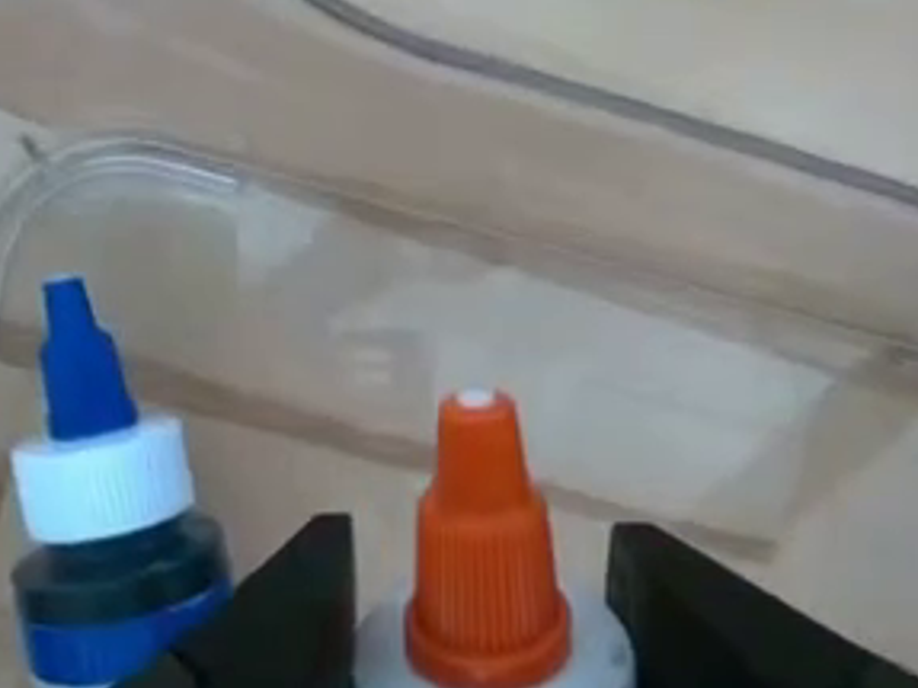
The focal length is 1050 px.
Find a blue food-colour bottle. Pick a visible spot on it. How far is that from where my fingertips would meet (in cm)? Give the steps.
Where the fingertips would meet: pixel (491, 564), depth ~ 10.9 cm
Blue food-colour bottle: pixel (119, 584), depth ~ 15.5 cm
Forward = object depth - fingertip depth = 15.5 - 10.9 = 4.6 cm
Right of the fingertips ~ -5.1 cm
Down from the fingertips ~ 1.1 cm
Straight-line distance = sqrt(forward**2 + right**2 + down**2) = sqrt(4.6**2 + (-5.1)**2 + 1.1**2) = 7.0 cm
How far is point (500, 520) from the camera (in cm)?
8.7
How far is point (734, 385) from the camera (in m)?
0.22
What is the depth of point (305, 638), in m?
0.08
